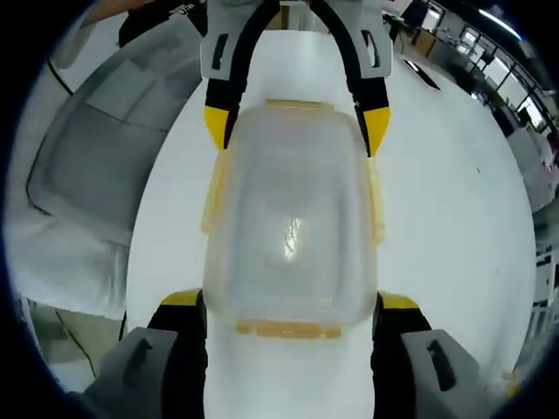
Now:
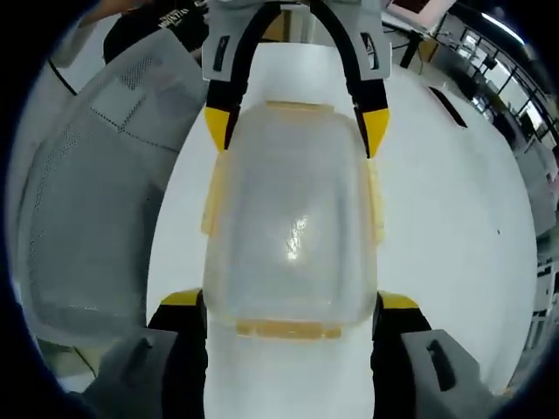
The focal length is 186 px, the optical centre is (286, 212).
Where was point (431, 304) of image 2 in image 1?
[407, 198]
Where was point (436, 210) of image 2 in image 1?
[398, 128]
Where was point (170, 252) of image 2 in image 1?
[175, 150]
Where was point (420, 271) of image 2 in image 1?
[386, 165]
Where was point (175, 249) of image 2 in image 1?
[179, 147]
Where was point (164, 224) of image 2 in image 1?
[173, 135]
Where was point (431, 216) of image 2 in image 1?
[393, 131]
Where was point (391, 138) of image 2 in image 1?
hidden
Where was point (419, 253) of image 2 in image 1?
[383, 152]
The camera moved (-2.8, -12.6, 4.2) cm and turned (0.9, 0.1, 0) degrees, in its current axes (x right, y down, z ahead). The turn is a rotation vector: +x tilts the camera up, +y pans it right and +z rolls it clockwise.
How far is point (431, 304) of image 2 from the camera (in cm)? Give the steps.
Same point in image 1: (407, 198)
Lens distortion: too large to triangulate
Estimated depth ≈ 15.2 cm
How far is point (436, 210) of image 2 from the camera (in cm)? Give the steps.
Same point in image 1: (398, 128)
Lens distortion: too large to triangulate
Estimated depth ≈ 19.1 cm
